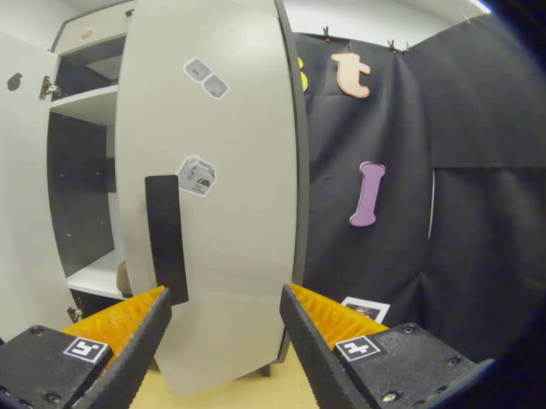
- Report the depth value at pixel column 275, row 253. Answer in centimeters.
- Roughly 35.4 cm from the viewpoint.
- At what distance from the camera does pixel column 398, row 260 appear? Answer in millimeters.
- The camera is 964 mm from pixel column 398, row 260.
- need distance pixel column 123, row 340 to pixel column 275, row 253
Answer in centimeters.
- Straight line: 29.0 cm.
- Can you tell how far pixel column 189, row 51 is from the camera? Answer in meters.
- The depth is 0.237 m.
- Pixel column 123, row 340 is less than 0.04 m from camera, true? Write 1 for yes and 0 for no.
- 0
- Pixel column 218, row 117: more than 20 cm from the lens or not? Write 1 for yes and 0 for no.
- 1
